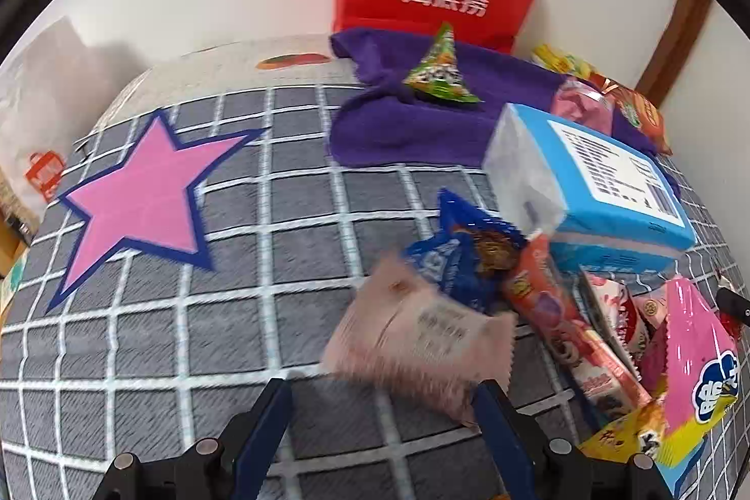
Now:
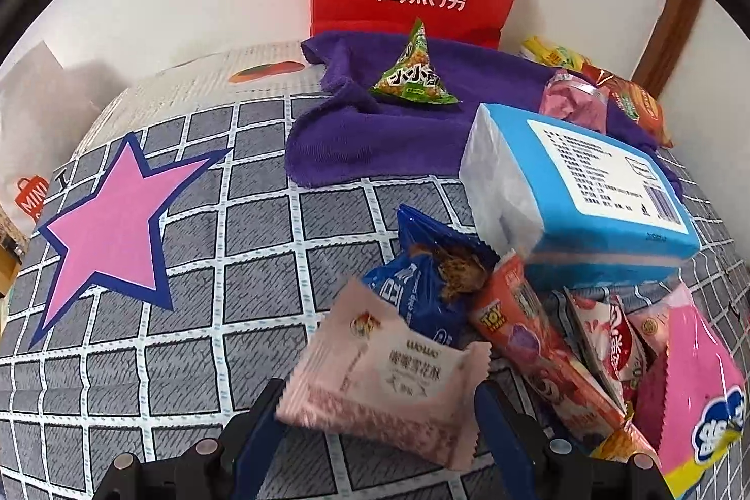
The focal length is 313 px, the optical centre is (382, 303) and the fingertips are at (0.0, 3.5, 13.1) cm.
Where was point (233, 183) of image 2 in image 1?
[273, 159]
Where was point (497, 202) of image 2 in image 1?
[522, 189]
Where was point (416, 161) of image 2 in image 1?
[445, 151]
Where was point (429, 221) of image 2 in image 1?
[465, 201]
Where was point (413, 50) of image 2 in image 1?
[441, 51]
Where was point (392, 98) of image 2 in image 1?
[421, 93]
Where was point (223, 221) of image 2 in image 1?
[266, 192]
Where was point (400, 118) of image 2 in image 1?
[433, 111]
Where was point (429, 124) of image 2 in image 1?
[457, 119]
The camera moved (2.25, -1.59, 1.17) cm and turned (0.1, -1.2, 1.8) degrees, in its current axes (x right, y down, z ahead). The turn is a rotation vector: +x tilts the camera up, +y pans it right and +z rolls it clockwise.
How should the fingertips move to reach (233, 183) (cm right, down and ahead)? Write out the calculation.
In image 1: (273, 159)
Lens distortion: too large to triangulate
Depth by eye: about 16.4 cm
Right of the camera: about -9.1 cm
Down from the camera: about -7.3 cm
Offset = (right, down, depth) - fingertips = (-9.1, -7.3, 16.4) - (0.0, 3.5, 13.1) = (-9.1, -10.8, 3.3) cm
Between the fingers? no
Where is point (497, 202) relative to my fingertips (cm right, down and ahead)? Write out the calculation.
In image 1: (522, 189)
Lens distortion: too large to triangulate
Depth by eye: about 13.7 cm
Right of the camera: about 5.5 cm
Down from the camera: about -4.8 cm
Offset = (right, down, depth) - fingertips = (5.5, -4.8, 13.7) - (0.0, 3.5, 13.1) = (5.5, -8.3, 0.6) cm
Between the fingers? no
